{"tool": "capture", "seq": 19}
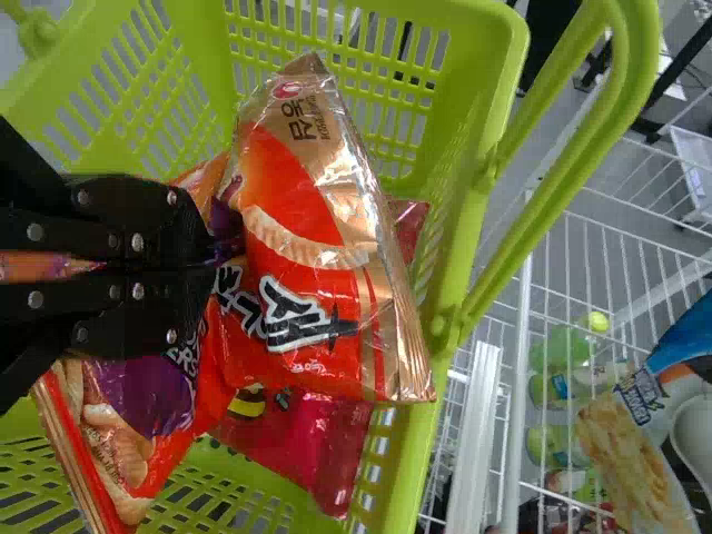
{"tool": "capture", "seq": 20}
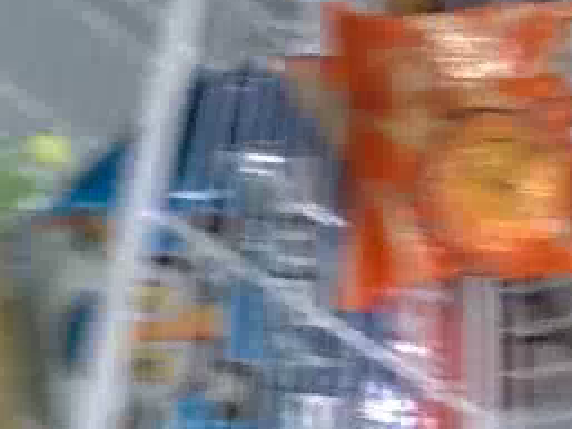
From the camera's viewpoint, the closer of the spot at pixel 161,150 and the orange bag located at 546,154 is the spot at pixel 161,150.
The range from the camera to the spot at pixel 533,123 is seventeen inches.
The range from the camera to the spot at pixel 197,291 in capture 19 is six inches.
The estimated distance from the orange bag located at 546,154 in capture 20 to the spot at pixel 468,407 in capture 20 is six inches.
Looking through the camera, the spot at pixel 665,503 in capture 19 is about twelve inches away.
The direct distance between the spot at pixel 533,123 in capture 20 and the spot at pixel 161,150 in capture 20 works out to eight inches.
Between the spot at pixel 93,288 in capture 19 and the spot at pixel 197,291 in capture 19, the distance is two inches.
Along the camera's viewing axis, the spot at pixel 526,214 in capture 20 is seventeen inches out.
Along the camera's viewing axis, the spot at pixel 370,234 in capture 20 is seventeen inches out.
